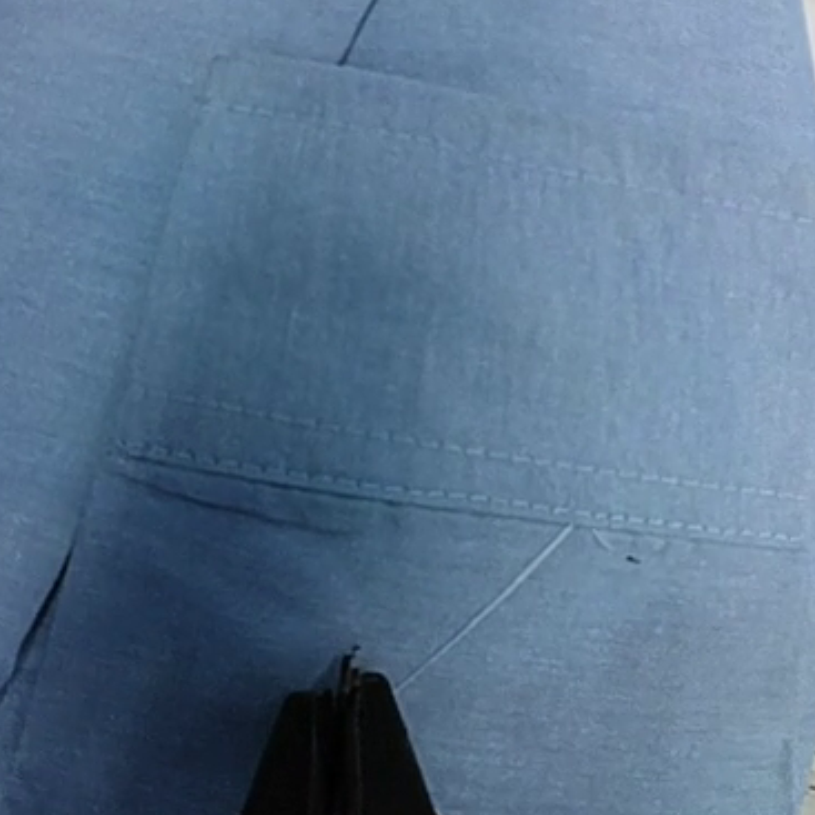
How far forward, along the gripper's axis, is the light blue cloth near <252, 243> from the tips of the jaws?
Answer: Around 3.8cm to go.
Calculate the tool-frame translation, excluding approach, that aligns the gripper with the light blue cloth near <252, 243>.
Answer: Move 0.8cm to the left and 5.3cm up.
